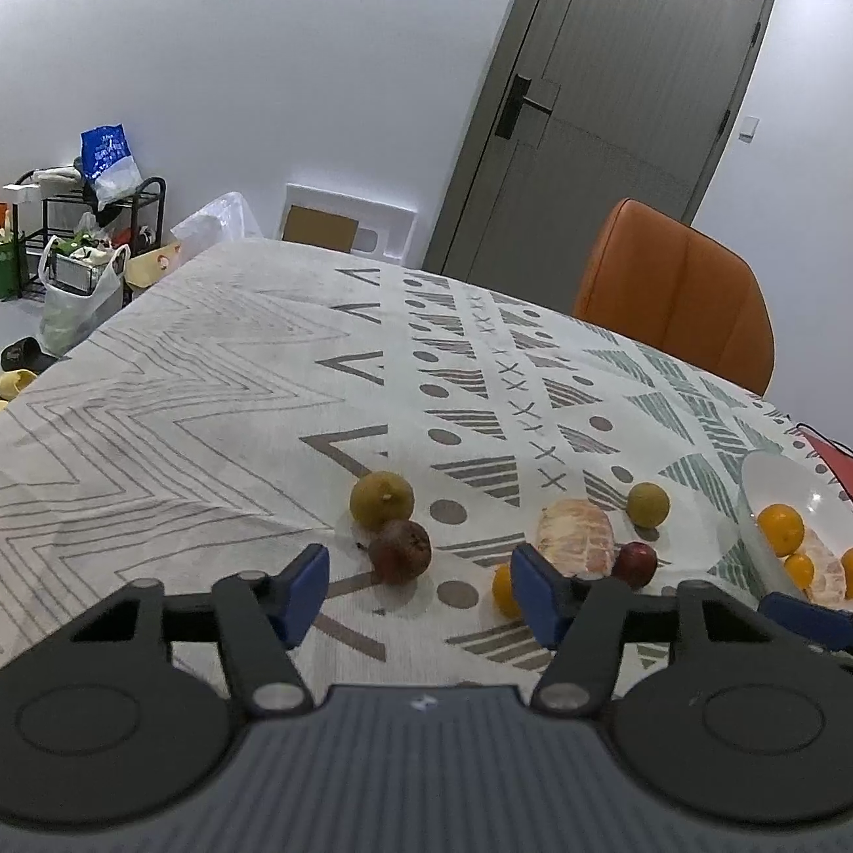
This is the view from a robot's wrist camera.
- From the camera's viewpoint, on which side of the small orange at (779, 522) is the yellow-green fruit at (382, 499) located: left or right?
(A) right
(B) left
- B
- With x set to the dark fruit at (400, 552)'s center column, would img[:, :x] contain the small orange at (779, 522)'s center?
(A) no
(B) yes
- A
